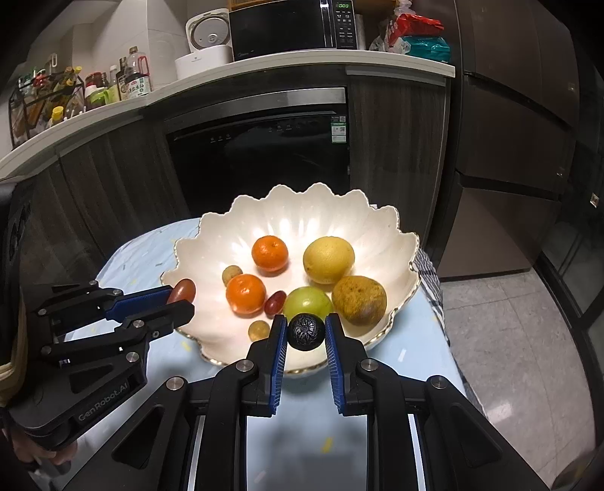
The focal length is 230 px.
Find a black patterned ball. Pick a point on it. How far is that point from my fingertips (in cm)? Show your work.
Where the fingertips would meet: pixel (307, 323), depth: about 12.9 cm
Black patterned ball: pixel (306, 332), depth: about 11.8 cm
Ahead = object depth - fingertip depth = 11.8 - 12.9 = -1.1 cm
Right of the fingertips: about -0.1 cm
Down from the fingertips: about 0.1 cm
Distance = sqrt(ahead^2 + right^2 + down^2) = sqrt((-1.1)^2 + (-0.1)^2 + 0.1^2) = 1.1 cm
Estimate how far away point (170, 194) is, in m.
0.73
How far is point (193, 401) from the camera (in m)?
0.06
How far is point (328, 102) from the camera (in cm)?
55.2
